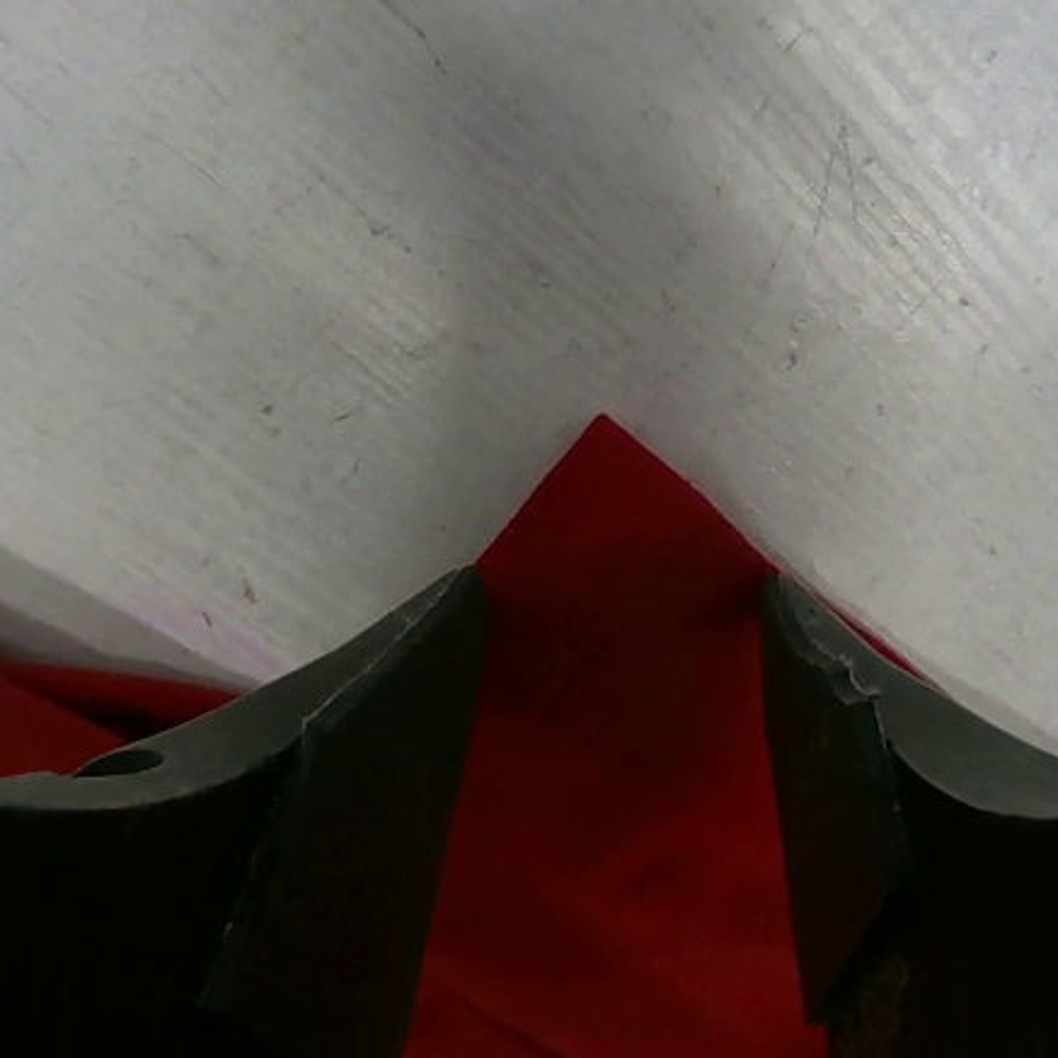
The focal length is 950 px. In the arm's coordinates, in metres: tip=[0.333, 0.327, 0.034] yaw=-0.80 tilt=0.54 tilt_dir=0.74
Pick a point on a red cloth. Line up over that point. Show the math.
Red cloth: pixel (613, 906)
Where the gripper would land: (620, 578)
Error right in the image ≈ -0.002 m
Error up in the image ≈ -0.061 m
Image right, in the arm's axes = (cos(yaw), sin(yaw)) = (cos(-0.80), sin(-0.80)) = (0.697, -0.717)
Image up, in the arm's axes = (-sin(yaw), cos(yaw)) = (0.717, 0.697)
Move = error right × image right + error up × image up = -0.002 × (0.697, -0.717) + (-0.061) × (0.717, 0.697) = (-0.045, -0.041) m
Target = tip + move = (0.333, 0.327) + (-0.045, -0.041) = (0.288, 0.286) m
Distance to move = √((-0.045)² + (-0.041)²) = 0.061 m
Lined up before moving (within 0.02 m)? 0.061 ≥ 0.02, so no
